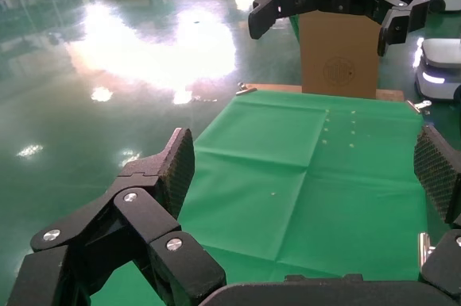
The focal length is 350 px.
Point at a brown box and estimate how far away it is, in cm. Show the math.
Position in the image: (338, 36)
Edges: (300, 51), (378, 57)
Span in the image = √((378 − 300)² + (57 − 51)²) = 78 px
Real span ≈ 37.9 cm
Distance from the camera = focal length × real span / span in the image = 350 × 37.9 / 78 = 170.1 cm
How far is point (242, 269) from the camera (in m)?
0.619
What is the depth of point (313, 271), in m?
0.612
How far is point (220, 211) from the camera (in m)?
0.729
